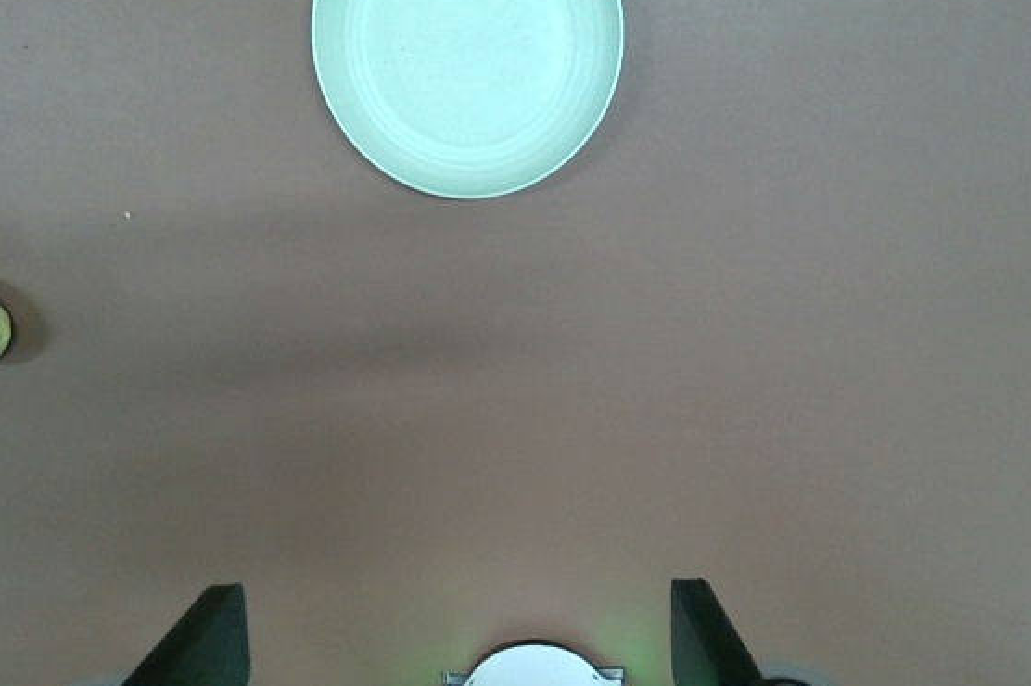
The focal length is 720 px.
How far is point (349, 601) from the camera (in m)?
0.703
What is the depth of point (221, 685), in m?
0.136
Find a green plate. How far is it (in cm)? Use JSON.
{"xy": [468, 4], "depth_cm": 52.0}
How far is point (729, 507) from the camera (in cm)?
65.8
